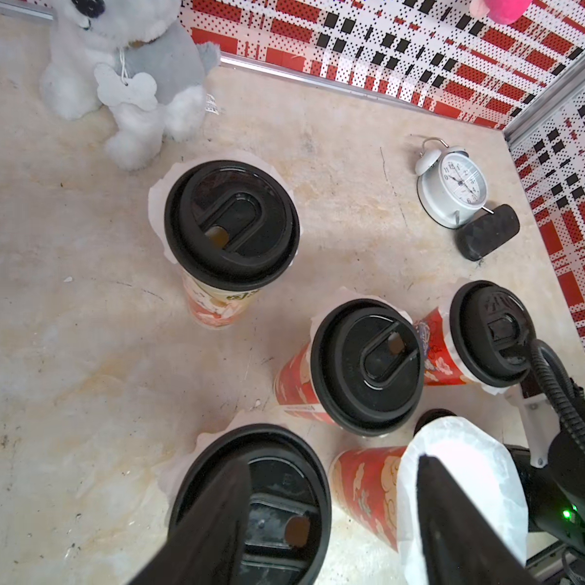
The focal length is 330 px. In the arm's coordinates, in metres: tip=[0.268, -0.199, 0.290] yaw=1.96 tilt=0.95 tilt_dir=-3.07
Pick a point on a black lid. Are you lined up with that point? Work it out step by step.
Black lid: pixel (231, 216)
Going straight down, the gripper lands at: (259, 459)
Offset right in the picture ≈ -0.032 m
Offset up in the picture ≈ 0.134 m
Picture right, in the arm's axes = (cos(yaw), sin(yaw)) = (cos(1.96), sin(1.96)) = (-0.379, 0.925)
Picture up, in the arm's axes = (-sin(yaw), cos(yaw)) = (-0.925, -0.379)
Move = offset right × picture right + offset up × picture up = -0.032 × (-0.379, 0.925) + 0.134 × (-0.925, -0.379) = (-0.112, -0.080) m
Target = tip + move = (0.268, -0.199) + (-0.112, -0.080) = (0.156, -0.279) m
Distance to move = √((-0.112)² + (-0.080)²) = 0.138 m
Lined up (within 0.02 m)? 0.138 ≥ 0.02, so no
